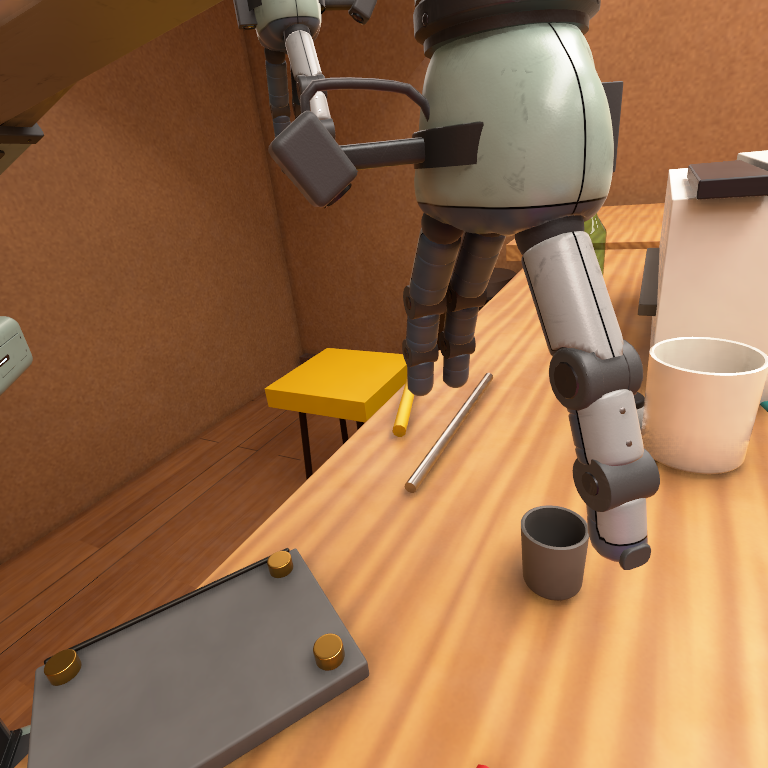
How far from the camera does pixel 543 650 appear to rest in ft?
1.00

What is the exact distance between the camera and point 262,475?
7.199ft

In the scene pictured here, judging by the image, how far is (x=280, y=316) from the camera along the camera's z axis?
3.10 metres

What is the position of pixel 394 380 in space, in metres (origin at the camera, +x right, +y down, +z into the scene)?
(0.040, -0.013, 1.857)

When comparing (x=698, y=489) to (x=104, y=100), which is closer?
(x=698, y=489)

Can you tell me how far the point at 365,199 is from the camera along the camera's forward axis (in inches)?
105.33

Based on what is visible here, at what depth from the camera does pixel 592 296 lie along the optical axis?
0.15m

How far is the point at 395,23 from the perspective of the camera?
2.25m

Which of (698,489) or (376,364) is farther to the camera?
(376,364)

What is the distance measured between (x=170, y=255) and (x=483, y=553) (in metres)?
2.37

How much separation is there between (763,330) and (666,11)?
1978 mm

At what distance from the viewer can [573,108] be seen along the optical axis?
0.453 feet

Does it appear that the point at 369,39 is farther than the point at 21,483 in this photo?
Yes

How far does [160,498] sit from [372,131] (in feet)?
6.67

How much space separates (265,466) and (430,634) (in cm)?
203.1

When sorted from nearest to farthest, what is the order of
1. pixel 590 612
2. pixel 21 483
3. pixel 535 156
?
1. pixel 535 156
2. pixel 590 612
3. pixel 21 483

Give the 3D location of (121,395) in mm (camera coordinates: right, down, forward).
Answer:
(-1173, 51, 2195)

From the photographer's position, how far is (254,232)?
282.3cm

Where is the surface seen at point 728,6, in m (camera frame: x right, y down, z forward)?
(1.223, -1.341, 1.745)

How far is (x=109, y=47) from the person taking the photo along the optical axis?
0.655 ft

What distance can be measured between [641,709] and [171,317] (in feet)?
8.11

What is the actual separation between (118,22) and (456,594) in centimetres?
36.3

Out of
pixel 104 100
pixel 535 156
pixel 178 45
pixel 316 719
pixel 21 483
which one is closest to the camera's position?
pixel 535 156
